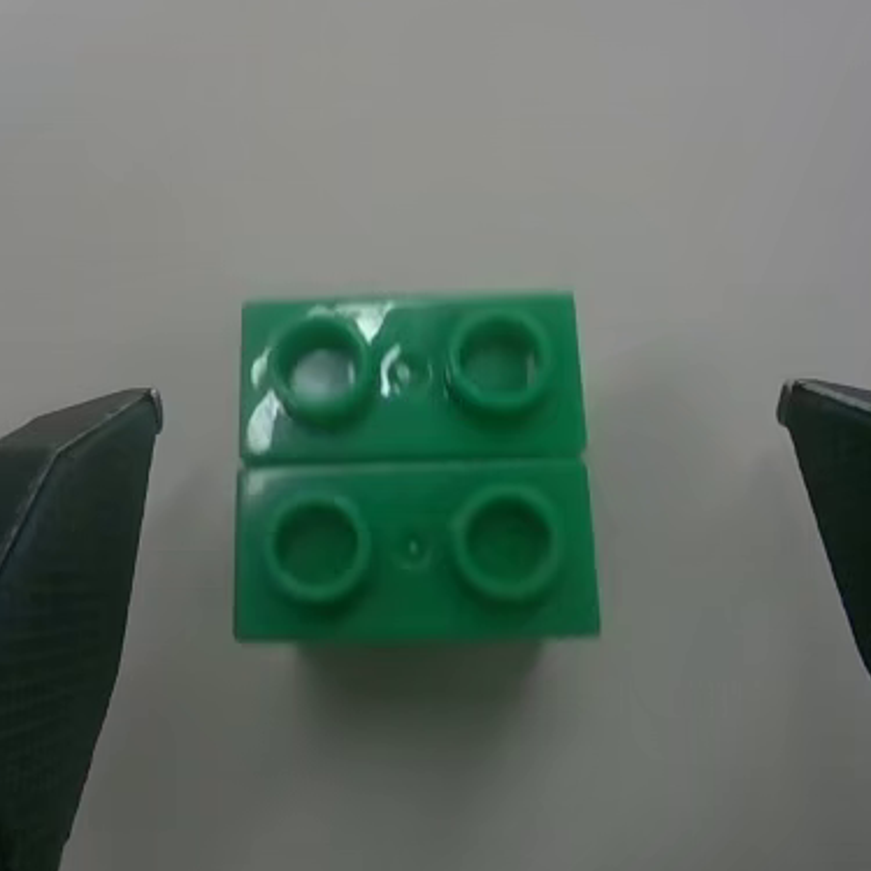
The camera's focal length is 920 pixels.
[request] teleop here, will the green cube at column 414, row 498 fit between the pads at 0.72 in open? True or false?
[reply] False
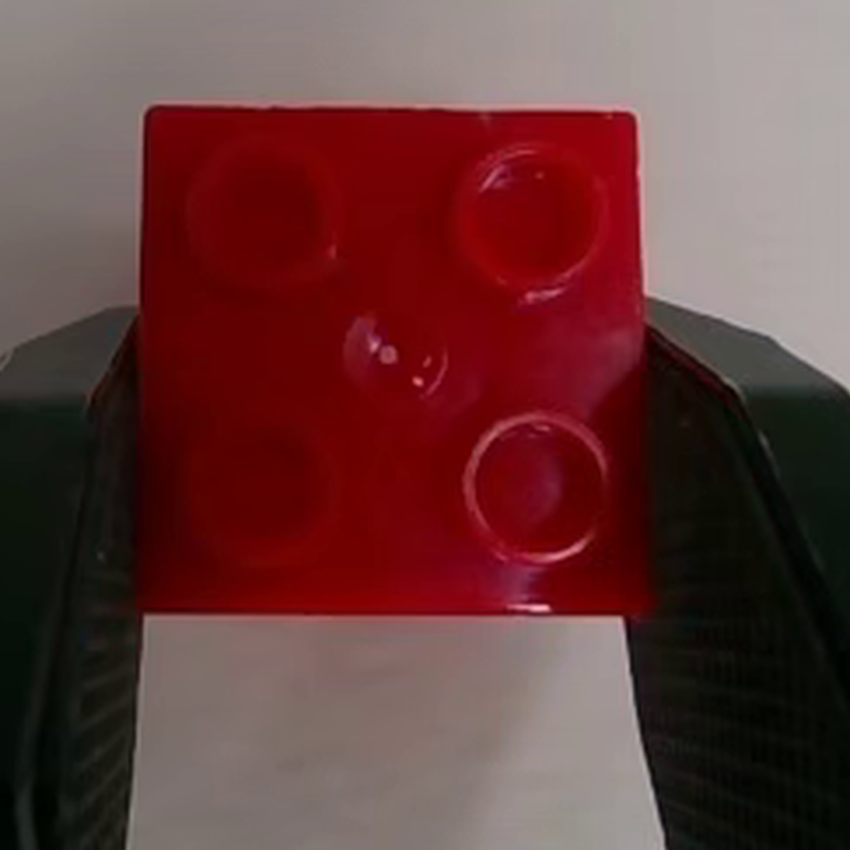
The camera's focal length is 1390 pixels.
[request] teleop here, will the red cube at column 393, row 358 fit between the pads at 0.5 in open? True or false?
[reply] False
